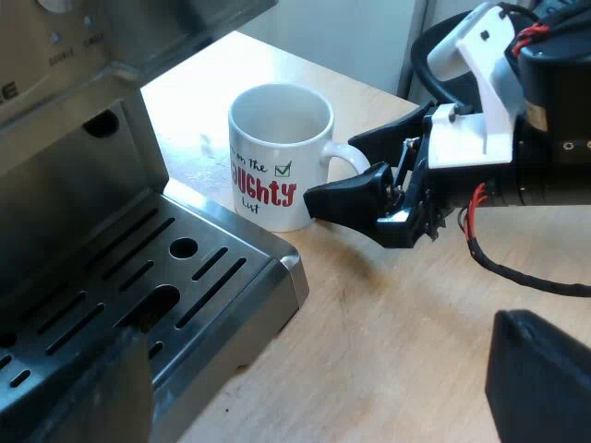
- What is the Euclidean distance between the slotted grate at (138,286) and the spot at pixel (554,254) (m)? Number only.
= 0.334
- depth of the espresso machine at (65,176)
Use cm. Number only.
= 33.7
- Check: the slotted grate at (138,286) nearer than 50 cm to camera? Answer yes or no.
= yes
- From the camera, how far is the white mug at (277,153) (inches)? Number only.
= 15.8
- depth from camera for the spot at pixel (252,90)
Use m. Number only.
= 0.441
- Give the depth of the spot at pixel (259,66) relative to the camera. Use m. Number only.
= 0.637
